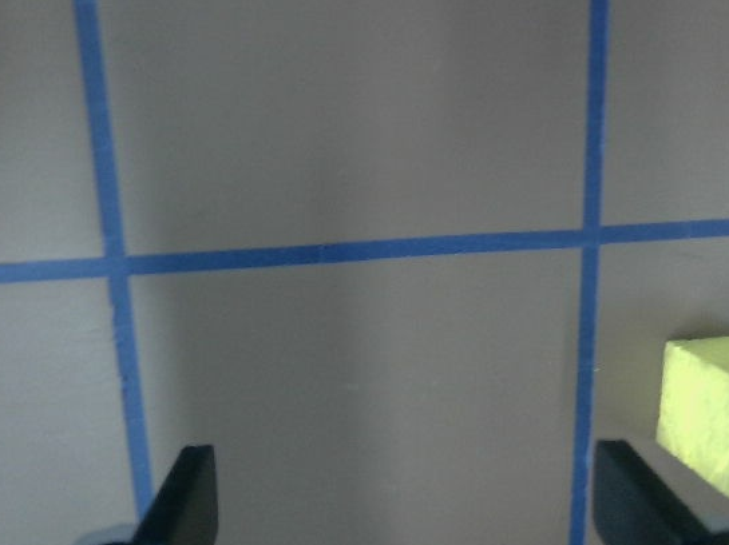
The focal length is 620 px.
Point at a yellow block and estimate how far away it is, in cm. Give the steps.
Location: (717, 401)
Edge pixels: (716, 338), (716, 486)
Apparent span = 486 − 338 = 148 px
Real span ≈ 7.8 cm
Distance from the camera = focal length × real span ÷ apparent span = 620 × 7.8 ÷ 148 = 32.7 cm
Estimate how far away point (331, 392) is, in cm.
32.5
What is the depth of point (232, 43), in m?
0.284
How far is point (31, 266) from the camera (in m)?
0.292
